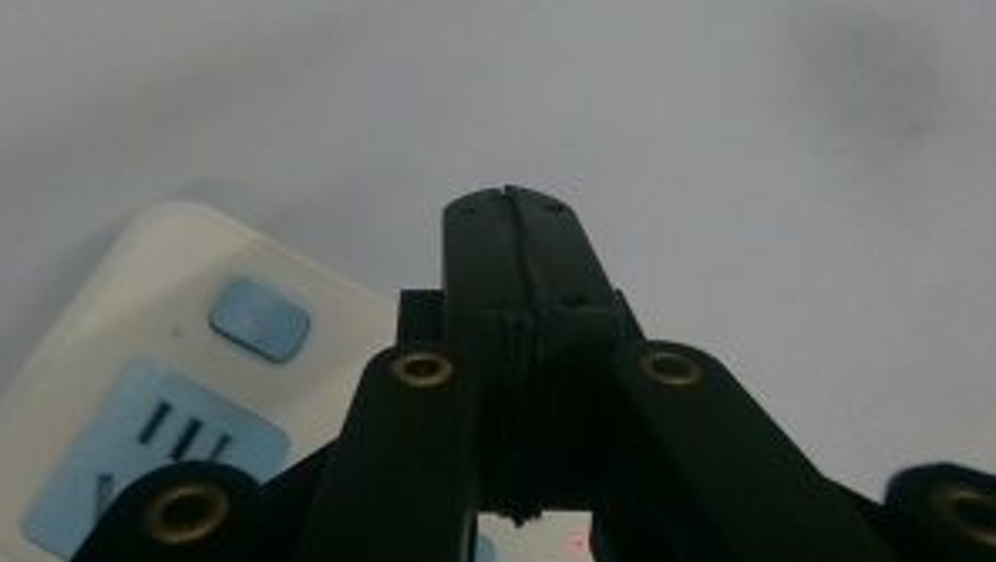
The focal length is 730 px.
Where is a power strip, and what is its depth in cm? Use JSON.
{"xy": [203, 355], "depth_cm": 13.6}
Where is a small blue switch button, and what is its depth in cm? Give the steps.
Position in the image: (257, 318)
Opposite edges: (220, 298), (300, 341)
Size in the image = √((300 − 220)² + (341 − 298)²) = 91 px
True size ≈ 1.8 cm
Distance from the camera = focal length × true size / size in the image = 730 × 1.8 / 91 = 14.4 cm
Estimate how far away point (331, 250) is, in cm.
17.8
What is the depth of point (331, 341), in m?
0.141
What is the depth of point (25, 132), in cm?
17.7
